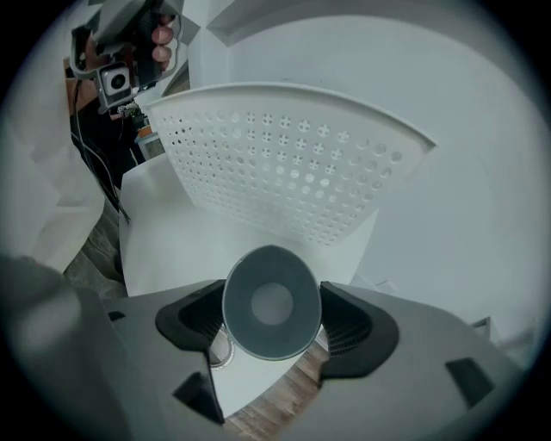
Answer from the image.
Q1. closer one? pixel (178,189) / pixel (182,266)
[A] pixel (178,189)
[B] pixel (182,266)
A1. [B] pixel (182,266)

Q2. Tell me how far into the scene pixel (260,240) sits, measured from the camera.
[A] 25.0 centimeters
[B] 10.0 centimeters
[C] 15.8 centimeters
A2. [A] 25.0 centimeters

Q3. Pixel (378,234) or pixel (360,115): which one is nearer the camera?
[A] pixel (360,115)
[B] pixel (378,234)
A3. [A] pixel (360,115)

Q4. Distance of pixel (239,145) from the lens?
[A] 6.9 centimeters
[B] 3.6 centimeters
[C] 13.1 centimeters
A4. [C] 13.1 centimeters

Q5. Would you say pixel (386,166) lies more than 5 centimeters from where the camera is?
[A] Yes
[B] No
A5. [A] Yes

